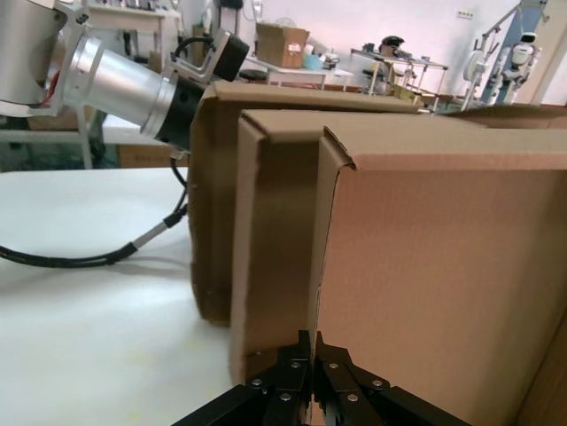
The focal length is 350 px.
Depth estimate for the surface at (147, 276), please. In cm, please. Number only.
43.1
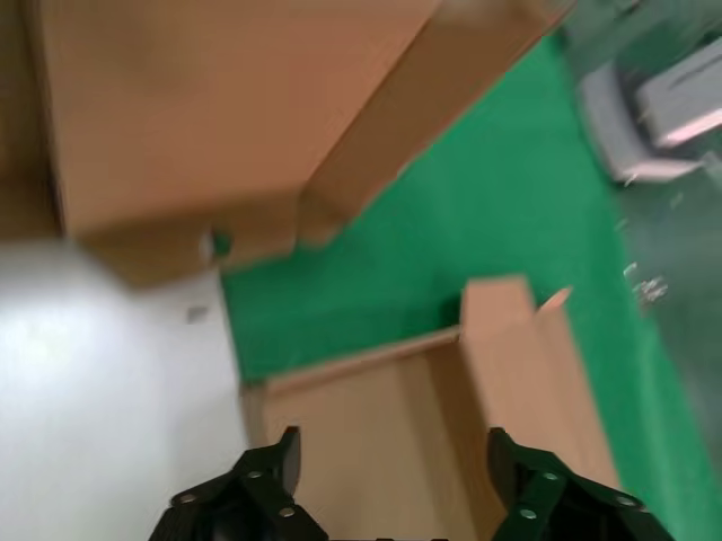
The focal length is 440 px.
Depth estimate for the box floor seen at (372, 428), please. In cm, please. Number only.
36.4
